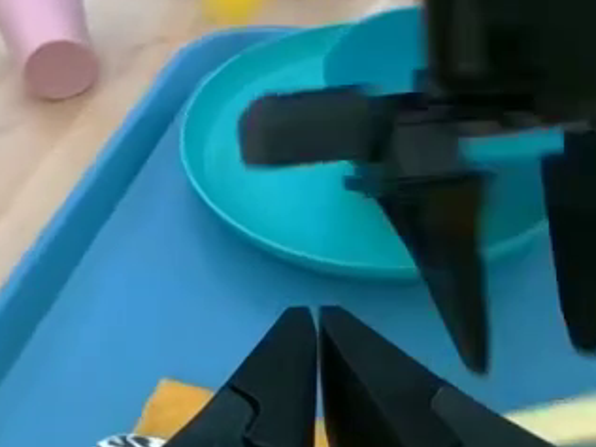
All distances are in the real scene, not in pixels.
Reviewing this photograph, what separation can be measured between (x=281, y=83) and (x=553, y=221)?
0.873 ft

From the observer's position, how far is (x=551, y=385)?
0.304 meters

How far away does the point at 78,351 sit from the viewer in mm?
321

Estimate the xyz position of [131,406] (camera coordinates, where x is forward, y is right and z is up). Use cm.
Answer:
(29.9, -8.4, -9.1)

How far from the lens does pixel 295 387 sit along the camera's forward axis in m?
0.074

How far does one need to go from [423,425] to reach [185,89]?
1.447 ft

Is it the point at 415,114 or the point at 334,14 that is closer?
the point at 415,114

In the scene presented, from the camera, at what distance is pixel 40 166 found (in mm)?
436

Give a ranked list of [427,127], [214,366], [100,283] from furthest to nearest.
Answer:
[100,283], [214,366], [427,127]

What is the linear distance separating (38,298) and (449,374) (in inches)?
8.82

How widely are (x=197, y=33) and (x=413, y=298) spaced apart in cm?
35.3

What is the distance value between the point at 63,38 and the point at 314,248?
277mm

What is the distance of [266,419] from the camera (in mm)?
66

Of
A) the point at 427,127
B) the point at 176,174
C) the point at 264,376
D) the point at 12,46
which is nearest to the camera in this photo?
the point at 264,376

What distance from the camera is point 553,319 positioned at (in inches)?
13.02

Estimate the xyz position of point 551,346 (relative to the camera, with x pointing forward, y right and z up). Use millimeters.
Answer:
(319, 128, -62)

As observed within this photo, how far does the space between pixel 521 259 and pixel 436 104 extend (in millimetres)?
194

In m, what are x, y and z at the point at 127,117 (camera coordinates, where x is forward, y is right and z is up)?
(0.430, -0.123, 0.076)

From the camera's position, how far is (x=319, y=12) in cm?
58.1

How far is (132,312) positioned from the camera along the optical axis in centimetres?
33.9

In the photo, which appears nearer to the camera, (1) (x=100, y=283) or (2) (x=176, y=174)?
(1) (x=100, y=283)

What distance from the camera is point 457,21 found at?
183mm

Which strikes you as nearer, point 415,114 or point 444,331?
point 415,114
